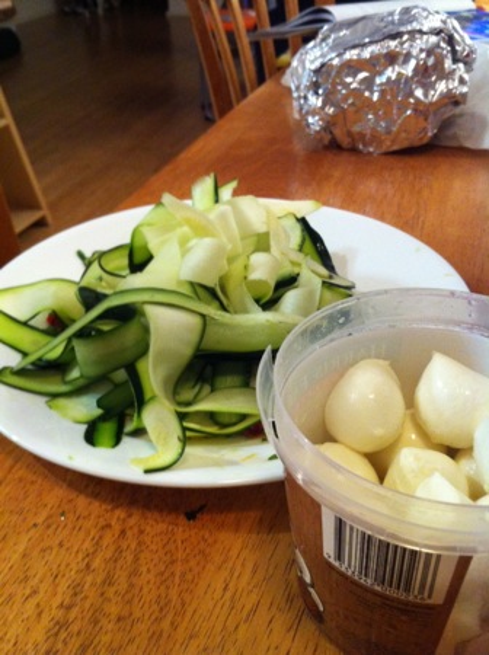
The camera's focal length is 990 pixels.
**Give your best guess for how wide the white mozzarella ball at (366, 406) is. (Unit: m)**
0.029m

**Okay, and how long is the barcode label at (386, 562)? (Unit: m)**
0.045m

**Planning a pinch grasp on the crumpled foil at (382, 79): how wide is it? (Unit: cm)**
14.9cm

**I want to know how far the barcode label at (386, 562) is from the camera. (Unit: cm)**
32.5cm

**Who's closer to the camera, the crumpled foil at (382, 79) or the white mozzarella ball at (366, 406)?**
the white mozzarella ball

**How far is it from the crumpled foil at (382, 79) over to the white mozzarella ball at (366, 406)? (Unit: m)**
0.470m

